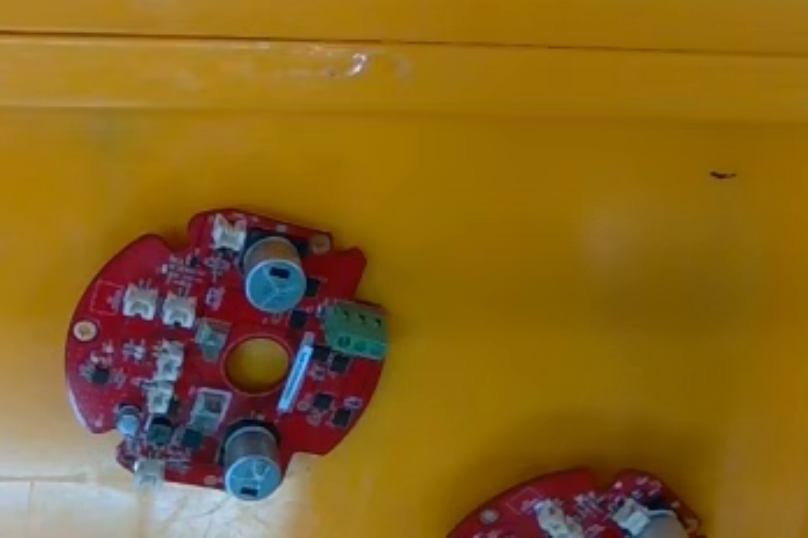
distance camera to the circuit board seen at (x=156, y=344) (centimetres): 26
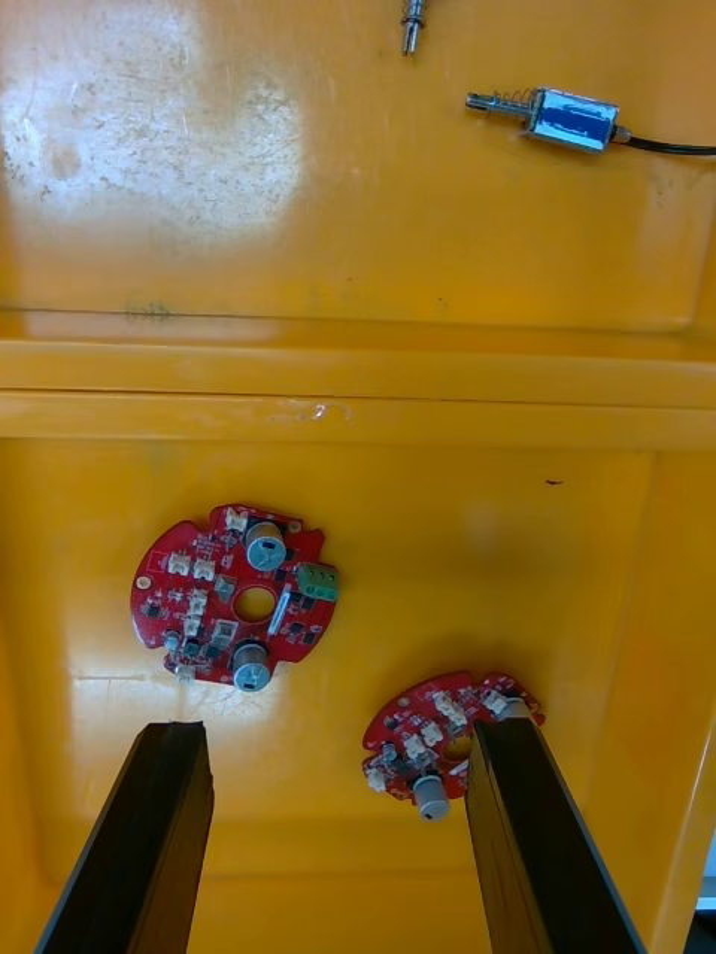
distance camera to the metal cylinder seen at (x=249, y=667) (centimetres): 26
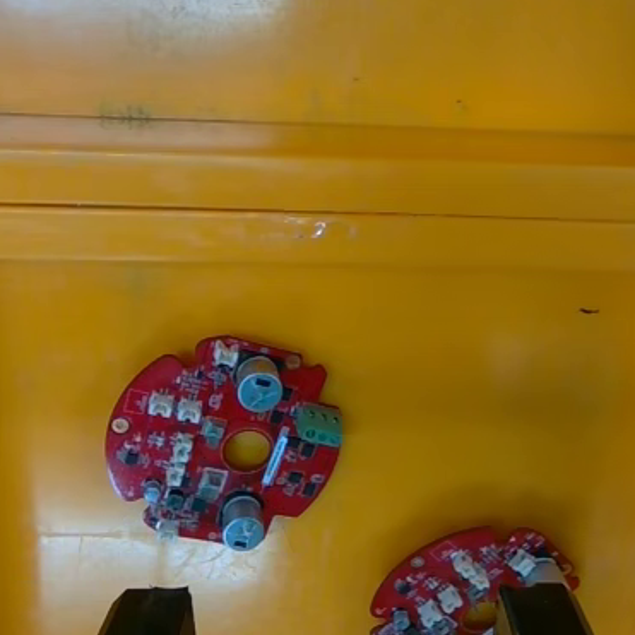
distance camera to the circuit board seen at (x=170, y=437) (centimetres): 26
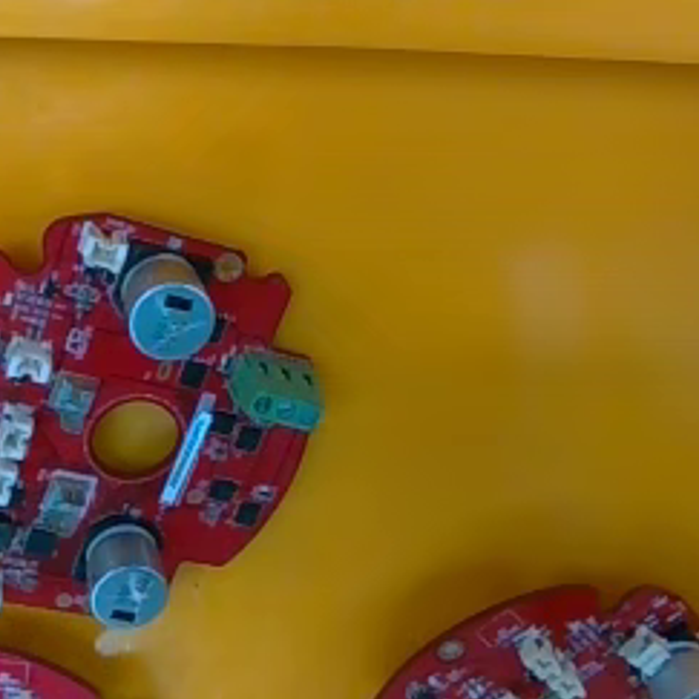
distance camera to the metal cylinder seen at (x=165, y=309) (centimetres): 21
